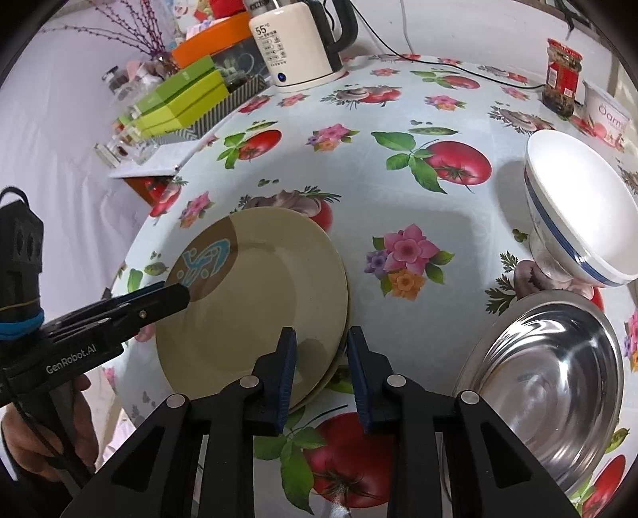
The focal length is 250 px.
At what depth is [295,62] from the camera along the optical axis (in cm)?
31.1

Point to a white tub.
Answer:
(606, 116)

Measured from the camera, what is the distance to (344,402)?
131mm

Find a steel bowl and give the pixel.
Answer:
[550, 379]

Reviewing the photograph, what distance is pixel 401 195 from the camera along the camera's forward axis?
18.6 cm

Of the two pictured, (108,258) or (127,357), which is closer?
(127,357)

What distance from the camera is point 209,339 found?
15.1 centimetres

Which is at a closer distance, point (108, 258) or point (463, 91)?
point (463, 91)

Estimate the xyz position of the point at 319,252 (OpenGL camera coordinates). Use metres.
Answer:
(0.000, 0.010, -0.139)

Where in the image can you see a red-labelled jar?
(562, 76)

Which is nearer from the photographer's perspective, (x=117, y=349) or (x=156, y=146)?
(x=117, y=349)

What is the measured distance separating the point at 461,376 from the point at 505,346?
3.5 centimetres

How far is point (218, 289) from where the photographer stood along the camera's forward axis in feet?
0.54

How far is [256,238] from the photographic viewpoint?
0.541 feet

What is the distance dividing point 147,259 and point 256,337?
226mm

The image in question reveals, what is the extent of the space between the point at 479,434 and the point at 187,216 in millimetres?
324

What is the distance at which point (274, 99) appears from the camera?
0.37 meters

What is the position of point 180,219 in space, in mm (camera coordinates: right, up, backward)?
(-176, 65, -271)

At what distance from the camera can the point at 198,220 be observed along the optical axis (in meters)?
0.25

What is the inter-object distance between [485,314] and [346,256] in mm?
105
